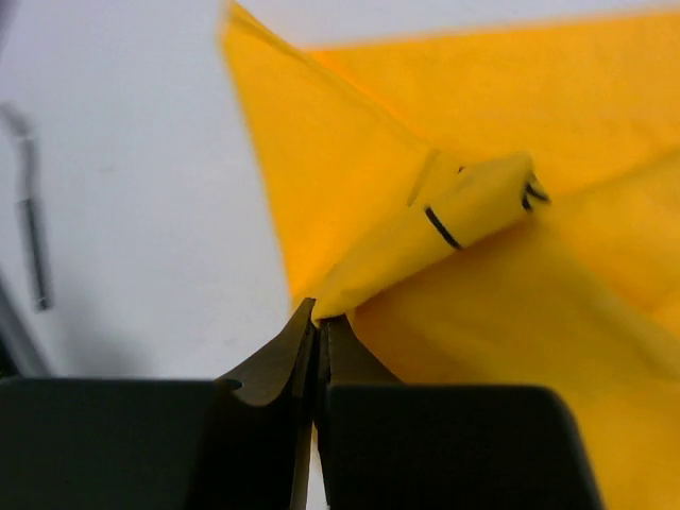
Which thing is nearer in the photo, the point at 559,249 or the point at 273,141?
the point at 559,249

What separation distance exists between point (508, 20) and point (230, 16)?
0.19 m

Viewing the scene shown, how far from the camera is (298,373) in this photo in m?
0.08

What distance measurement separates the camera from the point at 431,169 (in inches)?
8.62

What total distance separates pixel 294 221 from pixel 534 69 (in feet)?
0.51

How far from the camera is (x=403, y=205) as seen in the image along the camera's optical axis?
8.90 inches

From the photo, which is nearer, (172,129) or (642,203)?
(642,203)

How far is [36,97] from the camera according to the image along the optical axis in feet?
1.36

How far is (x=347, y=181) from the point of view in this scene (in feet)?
0.81

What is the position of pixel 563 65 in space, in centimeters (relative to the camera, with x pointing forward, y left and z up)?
(19.2, -10.4, 9.2)

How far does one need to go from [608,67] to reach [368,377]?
189 millimetres

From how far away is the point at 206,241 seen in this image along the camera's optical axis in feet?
1.01

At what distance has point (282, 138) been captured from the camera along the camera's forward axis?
269mm

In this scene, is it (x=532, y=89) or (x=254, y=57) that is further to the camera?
(x=254, y=57)

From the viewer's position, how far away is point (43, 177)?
1.357 feet

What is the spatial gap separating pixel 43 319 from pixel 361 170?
381 millimetres

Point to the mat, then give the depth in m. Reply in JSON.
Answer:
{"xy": [531, 319], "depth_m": 0.196}

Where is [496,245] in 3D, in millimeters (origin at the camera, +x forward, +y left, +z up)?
(198, -75, 7)
